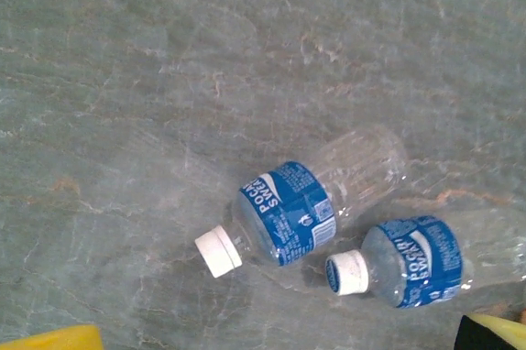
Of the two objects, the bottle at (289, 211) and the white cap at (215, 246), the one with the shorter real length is the white cap.
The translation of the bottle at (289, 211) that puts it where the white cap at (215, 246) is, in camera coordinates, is 2 inches left, 1 inch down and 0 inches forward.
